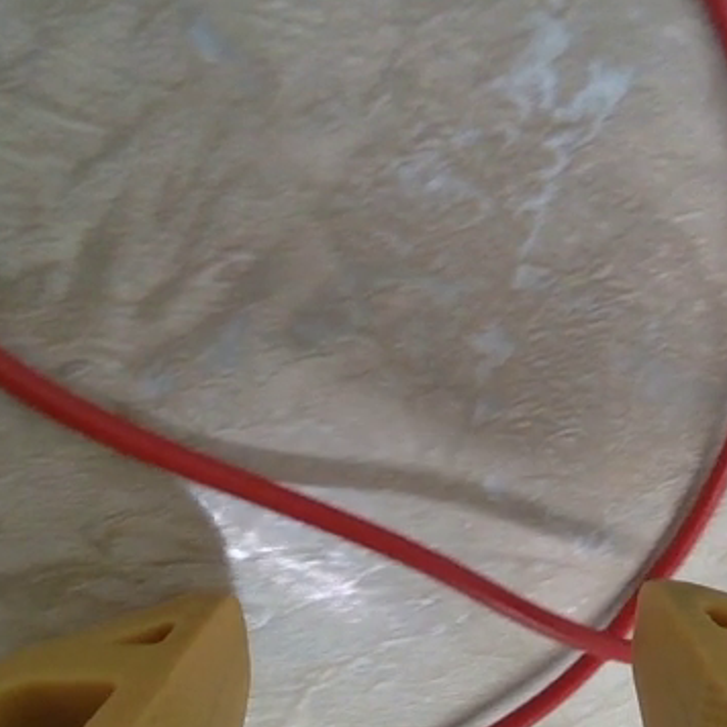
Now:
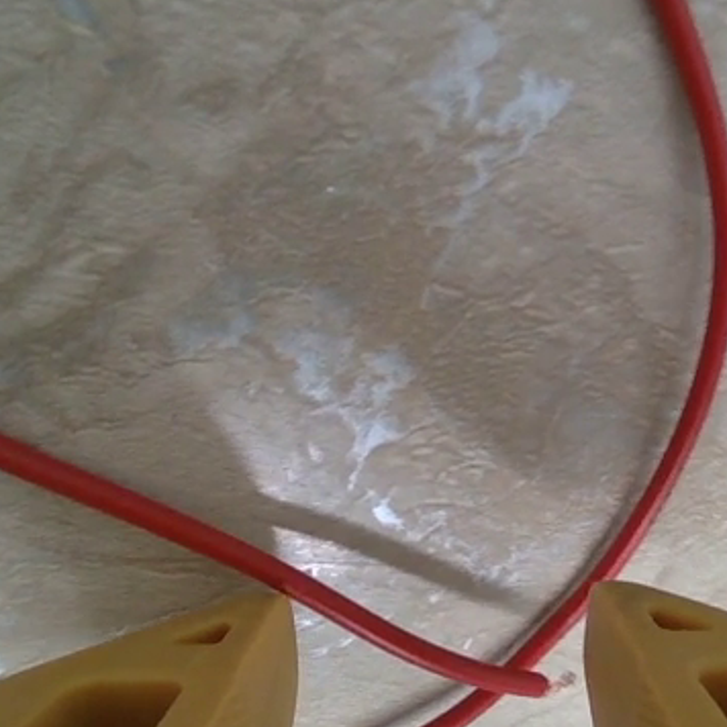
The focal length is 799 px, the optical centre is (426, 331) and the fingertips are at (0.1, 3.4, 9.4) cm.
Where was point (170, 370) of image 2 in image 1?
[297, 366]
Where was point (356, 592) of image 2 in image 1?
[469, 567]
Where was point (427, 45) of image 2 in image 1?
[507, 45]
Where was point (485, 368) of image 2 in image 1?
[573, 339]
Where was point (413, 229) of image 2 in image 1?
[504, 214]
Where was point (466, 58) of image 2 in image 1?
[541, 53]
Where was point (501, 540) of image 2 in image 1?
[595, 504]
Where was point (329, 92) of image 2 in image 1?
[425, 95]
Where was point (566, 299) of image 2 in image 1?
[641, 267]
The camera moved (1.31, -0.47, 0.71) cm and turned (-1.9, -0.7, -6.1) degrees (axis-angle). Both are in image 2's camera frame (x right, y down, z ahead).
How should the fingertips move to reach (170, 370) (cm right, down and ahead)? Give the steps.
In image 1: (297, 366)
Lens distortion: small
Without the rotation = (297, 366) rotated by (1.9, 0.7, 6.1) degrees = (305, 326)
Parallax in x = 305 − 170 = 135 px
Pixels from centre = 305 − 426 = -121 px
Depth = (focal length × move right − pixels from centre × move ahead) / parallax = (799 × 1.31 − (-121) × 0.71) / 135 = (1046.69 − (-85.91)) / 135 = 1132.6 / 135 = 8.4 cm
Right of the camera = (x − centre x) × depth / focal length = (170 − 426) × 8.4 / 799 = -2.7 cm
Down from the camera = (y − centre y) × depth / focal length = (370 − 331) × 8.4 / 799 = 0.4 cm
Offset = (right, down, depth) − fingertips = (-2.7, 0.4, 8.4) − (0.1, 3.4, 9.4) = (-2.8, -3.0, -1.0) cm
Would closing now pinch that exact spot? no
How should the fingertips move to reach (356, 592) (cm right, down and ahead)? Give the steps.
In image 1: (469, 567)
Lens distortion: small
Without the rotation = (469, 567) rotated by (1.9, 0.7, 6.1) degrees = (455, 542)
Parallax in x = 455 − 356 = 99 px
Pixels from centre = 455 − 426 = 29 px
Depth = (focal length × move right − pixels from centre × move ahead) / parallax = (799 × 1.31 − 29 × 0.71) / 99 = (1046.69 − 20.59) / 99 = 1026.1 / 99 = 10.4 cm
Right of the camera = (x − centre x) × depth / focal length = (356 − 426) × 10.4 / 799 = -0.9 cm
Down from the camera = (y − centre y) × depth / focal length = (592 − 331) × 10.4 / 799 = 3.4 cm
Offset = (right, down, depth) − fingertips = (-0.9, 3.4, 10.4) − (0.1, 3.4, 9.4) = (-1.0, 0.0, 1.0) cm
Would closing now pinch that exact spot? maybe
